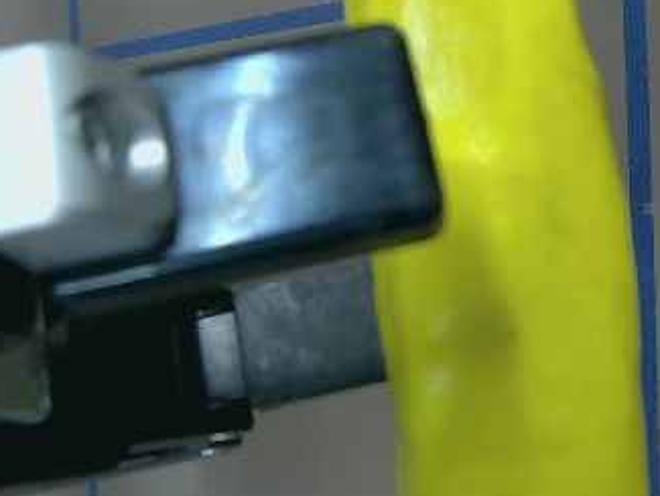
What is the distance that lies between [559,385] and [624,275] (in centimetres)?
1.7

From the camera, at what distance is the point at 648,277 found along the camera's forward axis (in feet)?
1.221

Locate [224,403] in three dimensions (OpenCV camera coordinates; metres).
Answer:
(-0.017, 0.025, 0.158)

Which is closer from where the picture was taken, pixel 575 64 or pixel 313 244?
pixel 313 244

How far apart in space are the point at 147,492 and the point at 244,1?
31.4 cm

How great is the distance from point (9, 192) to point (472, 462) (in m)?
0.066

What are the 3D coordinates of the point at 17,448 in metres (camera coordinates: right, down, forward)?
(-0.045, 0.029, 0.144)

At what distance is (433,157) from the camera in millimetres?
90

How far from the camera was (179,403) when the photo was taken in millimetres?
155

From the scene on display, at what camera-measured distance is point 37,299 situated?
94 mm

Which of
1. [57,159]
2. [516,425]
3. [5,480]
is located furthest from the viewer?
[5,480]

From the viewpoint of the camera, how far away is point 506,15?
12.0cm

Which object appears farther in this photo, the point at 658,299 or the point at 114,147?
the point at 658,299

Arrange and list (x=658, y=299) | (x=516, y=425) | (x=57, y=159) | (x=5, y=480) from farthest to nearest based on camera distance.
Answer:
(x=658, y=299) > (x=5, y=480) > (x=516, y=425) > (x=57, y=159)

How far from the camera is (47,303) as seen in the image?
96 mm

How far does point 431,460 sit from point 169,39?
1.600ft

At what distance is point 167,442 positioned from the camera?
0.153 metres

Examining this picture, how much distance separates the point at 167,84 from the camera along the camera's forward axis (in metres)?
0.094

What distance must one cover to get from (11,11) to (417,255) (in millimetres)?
641

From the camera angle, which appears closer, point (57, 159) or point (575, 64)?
point (57, 159)

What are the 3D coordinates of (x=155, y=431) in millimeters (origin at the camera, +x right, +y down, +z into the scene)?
(-27, 28, 152)

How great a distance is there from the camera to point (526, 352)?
117 millimetres
